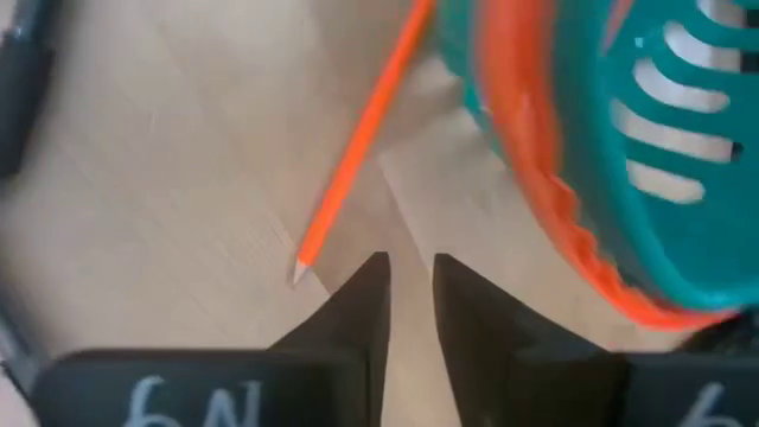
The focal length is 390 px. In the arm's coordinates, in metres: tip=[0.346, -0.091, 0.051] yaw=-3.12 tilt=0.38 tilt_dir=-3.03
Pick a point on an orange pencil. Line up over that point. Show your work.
Orange pencil: pixel (361, 135)
Spot straight below the gripper: (348, 211)
Gap right in the image ≈ 0.006 m
Gap up in the image ≈ 0.032 m
Image right, in the arm's axes = (cos(yaw), sin(yaw)) = (cos(-3.12), sin(-3.12)) = (-1.000, -0.022)
Image up, in the arm's axes = (-sin(yaw), cos(yaw)) = (0.022, -1.000)
Move = gap right × image right + gap up × image up = 0.006 × (-1.000, -0.022) + 0.032 × (0.022, -1.000) = (-0.005, -0.032) m
Target = tip + move = (0.346, -0.091) + (-0.005, -0.032) = (0.341, -0.123) m
Length of the move = √((-0.005)² + (-0.032)²) = 0.032 m
Already lined up (within 0.02 m)? 0.032 ≥ 0.02, so no
